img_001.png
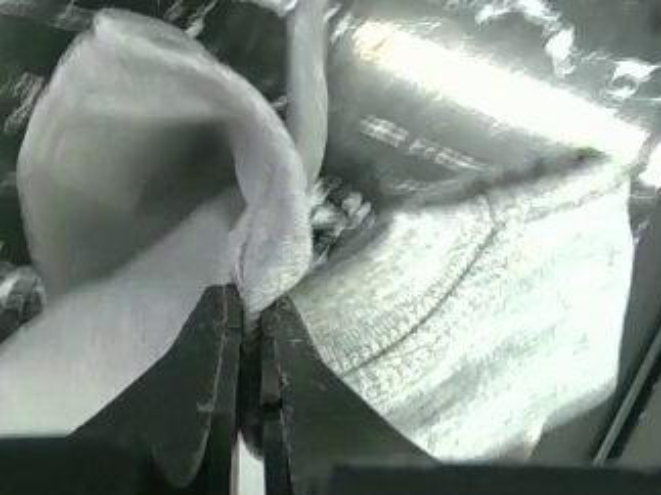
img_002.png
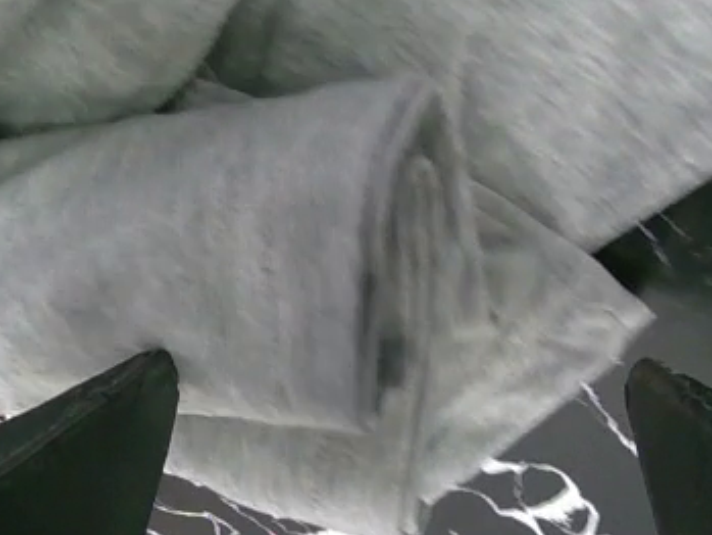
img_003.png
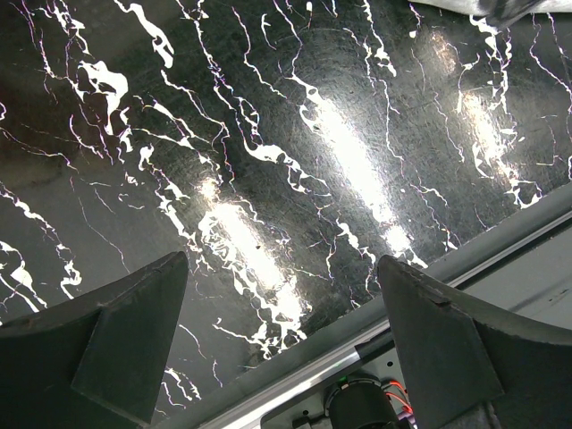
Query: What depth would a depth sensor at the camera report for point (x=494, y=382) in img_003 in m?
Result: about 0.068 meters
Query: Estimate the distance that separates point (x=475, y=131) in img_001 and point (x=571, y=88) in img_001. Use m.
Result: about 0.053 meters
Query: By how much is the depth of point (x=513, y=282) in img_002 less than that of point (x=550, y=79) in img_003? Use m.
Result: 0.135 meters
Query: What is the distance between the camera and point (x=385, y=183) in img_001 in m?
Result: about 0.424 meters
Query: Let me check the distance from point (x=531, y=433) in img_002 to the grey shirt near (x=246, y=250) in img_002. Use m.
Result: about 0.100 meters
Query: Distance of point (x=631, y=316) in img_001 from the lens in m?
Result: about 0.440 meters
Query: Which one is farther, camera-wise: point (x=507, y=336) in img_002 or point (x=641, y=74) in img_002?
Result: point (x=507, y=336) in img_002
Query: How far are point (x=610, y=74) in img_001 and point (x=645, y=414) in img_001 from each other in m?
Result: about 0.184 meters
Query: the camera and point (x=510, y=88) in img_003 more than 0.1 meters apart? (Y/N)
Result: Y
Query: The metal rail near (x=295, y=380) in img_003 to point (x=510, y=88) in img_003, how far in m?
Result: about 0.351 meters
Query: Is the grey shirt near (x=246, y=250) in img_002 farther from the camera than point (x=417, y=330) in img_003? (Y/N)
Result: Y
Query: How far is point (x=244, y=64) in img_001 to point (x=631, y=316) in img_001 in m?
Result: about 0.245 meters
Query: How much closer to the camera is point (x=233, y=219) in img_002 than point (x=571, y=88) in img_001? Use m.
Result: 0.277 meters
